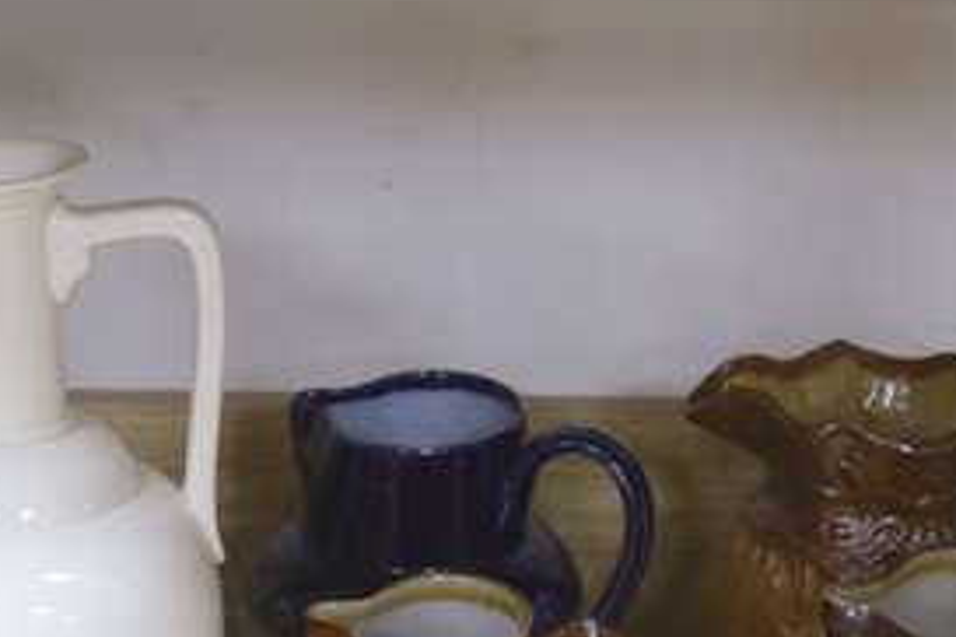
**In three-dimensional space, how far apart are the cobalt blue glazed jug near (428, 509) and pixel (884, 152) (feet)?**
0.9 feet.

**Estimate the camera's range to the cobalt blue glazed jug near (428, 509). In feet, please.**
5.2 feet.

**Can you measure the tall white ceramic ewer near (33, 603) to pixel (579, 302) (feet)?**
1.3 feet.

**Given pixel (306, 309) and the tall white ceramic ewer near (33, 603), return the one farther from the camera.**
Pixel (306, 309).

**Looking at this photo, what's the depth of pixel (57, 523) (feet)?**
4.7 feet.

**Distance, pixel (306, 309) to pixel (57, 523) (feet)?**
1.1 feet.

